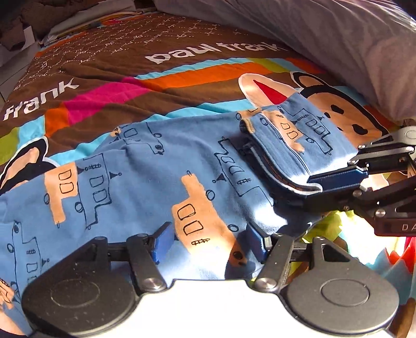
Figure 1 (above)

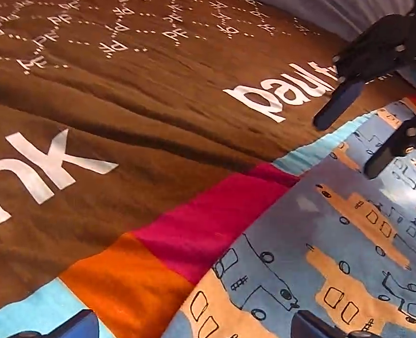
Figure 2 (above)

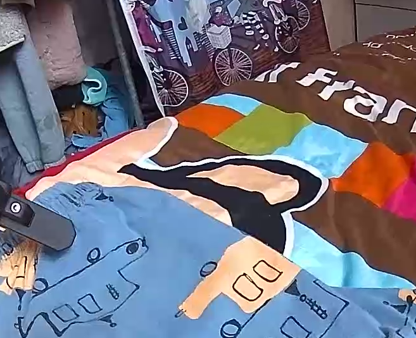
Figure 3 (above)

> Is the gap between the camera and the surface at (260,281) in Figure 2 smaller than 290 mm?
Yes
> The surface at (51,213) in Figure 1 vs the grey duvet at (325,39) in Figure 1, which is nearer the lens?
The surface at (51,213) in Figure 1
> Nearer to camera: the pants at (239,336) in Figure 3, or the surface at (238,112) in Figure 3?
The pants at (239,336) in Figure 3
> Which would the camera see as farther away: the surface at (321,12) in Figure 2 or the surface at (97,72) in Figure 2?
The surface at (321,12) in Figure 2
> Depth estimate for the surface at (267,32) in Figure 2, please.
567 mm
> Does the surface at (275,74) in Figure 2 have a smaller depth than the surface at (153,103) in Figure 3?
Yes
